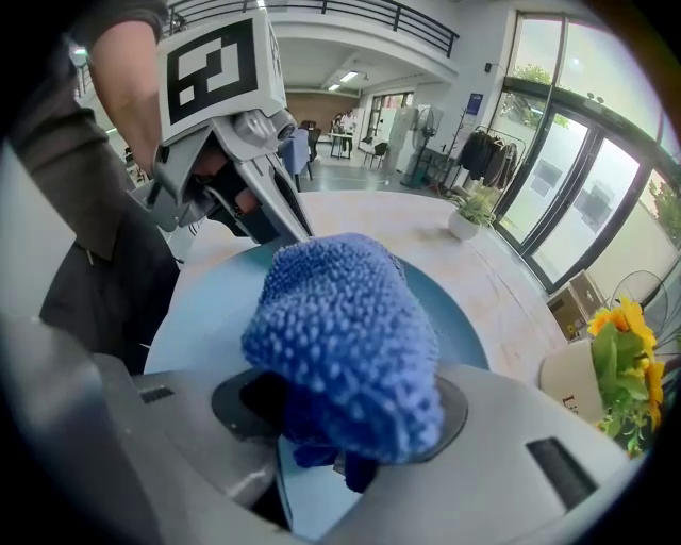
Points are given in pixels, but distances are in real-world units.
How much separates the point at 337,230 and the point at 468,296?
0.701 ft

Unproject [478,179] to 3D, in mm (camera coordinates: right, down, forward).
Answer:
(2230, -1434, 1906)

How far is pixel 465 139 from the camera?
190.5 cm

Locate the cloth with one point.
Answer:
[342,342]

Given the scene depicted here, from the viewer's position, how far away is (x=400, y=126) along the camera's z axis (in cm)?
302.0

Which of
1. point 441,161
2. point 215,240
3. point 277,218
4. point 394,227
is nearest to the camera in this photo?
point 277,218

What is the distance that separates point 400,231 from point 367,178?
10.573 feet

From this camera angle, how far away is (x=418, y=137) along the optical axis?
8.738 feet

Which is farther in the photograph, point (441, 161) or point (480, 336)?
point (441, 161)

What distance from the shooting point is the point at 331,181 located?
262.4 cm

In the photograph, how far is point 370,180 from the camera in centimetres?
288.7

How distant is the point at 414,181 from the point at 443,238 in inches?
138.07

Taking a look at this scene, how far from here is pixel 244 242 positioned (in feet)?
0.622

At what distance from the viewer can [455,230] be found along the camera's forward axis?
25.8 cm

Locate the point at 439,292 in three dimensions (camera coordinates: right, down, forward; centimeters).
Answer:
(9.8, 2.3, 14.1)

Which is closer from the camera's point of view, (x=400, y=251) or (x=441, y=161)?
(x=400, y=251)

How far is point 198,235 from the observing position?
188mm

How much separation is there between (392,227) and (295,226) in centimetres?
19.2
